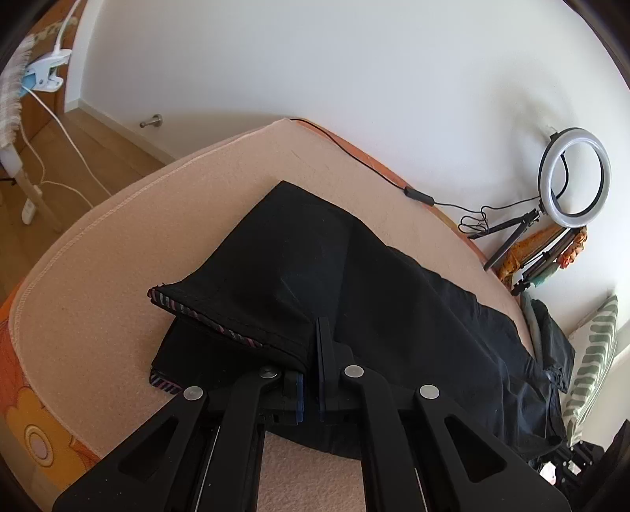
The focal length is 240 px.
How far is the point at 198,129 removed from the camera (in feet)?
1.887

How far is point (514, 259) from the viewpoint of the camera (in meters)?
0.469

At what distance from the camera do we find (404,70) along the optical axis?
37.2 centimetres

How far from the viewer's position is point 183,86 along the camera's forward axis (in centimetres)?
49.8

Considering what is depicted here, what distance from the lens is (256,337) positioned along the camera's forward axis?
3.43 inches

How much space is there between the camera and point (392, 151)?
1.616ft

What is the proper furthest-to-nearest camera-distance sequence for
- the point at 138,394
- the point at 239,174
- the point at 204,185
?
1. the point at 239,174
2. the point at 204,185
3. the point at 138,394

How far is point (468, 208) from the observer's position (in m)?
0.504

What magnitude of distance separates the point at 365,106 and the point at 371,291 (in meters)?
0.440

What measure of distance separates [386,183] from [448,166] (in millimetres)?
188

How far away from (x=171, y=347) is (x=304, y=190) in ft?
0.670

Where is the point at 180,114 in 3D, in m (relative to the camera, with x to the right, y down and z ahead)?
(-0.403, -0.430, 0.554)

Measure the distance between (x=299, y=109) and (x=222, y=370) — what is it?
55.4cm

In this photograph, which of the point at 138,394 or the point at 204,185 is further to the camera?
the point at 204,185

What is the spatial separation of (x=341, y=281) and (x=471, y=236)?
1.731 feet

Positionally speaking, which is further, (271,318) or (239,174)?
(239,174)

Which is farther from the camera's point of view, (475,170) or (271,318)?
(475,170)

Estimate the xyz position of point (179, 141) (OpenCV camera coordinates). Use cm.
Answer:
(-42.6, -36.4, 61.3)

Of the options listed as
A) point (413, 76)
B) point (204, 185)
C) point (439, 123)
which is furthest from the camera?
point (439, 123)

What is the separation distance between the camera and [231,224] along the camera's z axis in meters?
0.186

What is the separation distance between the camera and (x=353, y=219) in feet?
0.827

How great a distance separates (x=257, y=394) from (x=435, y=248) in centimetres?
36.5

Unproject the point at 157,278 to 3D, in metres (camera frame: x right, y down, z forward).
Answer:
(-0.098, 0.013, 0.127)
